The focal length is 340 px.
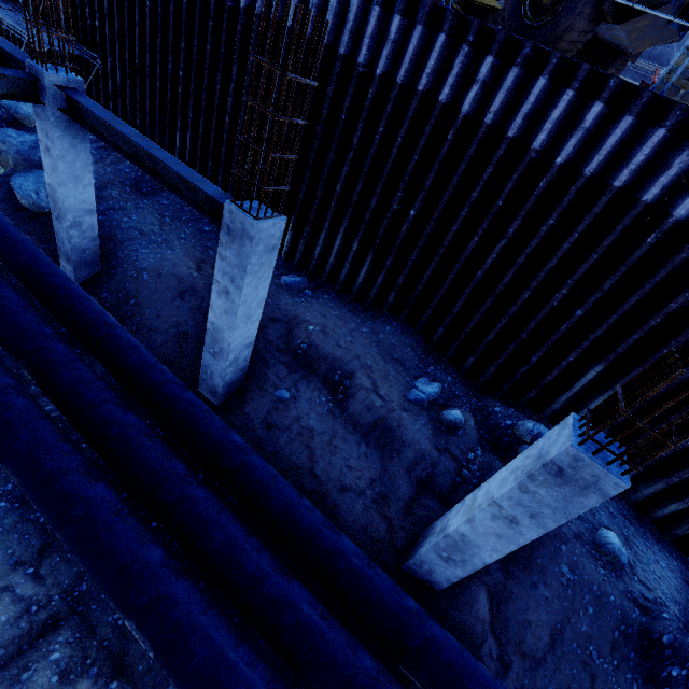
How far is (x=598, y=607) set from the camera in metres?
5.75

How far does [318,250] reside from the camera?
955 centimetres

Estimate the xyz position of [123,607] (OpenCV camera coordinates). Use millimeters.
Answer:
(-2322, 2762, 3615)

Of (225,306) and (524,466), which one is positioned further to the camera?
(225,306)

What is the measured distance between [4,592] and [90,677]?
1.63 m

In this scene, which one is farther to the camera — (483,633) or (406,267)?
(406,267)

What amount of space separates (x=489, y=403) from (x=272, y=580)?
580 centimetres

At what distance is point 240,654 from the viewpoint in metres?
3.58

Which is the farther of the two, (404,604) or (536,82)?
(536,82)

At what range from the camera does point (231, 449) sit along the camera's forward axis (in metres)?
5.12

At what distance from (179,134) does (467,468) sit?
12.4m

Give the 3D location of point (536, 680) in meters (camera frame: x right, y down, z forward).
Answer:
(2.99, 5.23, 5.35)

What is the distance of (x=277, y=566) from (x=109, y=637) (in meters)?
2.69

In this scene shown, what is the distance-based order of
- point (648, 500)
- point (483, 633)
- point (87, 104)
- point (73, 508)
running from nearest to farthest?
point (73, 508) < point (483, 633) < point (87, 104) < point (648, 500)

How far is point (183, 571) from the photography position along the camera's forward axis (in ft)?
13.1

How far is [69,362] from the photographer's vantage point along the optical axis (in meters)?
5.22

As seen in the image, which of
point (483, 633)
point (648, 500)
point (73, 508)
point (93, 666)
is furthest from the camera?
point (648, 500)

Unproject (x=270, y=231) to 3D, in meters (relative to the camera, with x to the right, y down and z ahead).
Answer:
(-1.04, -1.59, 4.86)

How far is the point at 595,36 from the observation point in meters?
8.50

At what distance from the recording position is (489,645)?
5203mm

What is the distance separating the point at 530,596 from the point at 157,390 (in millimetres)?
6917

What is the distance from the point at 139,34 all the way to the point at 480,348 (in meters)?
13.1

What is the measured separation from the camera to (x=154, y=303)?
821cm
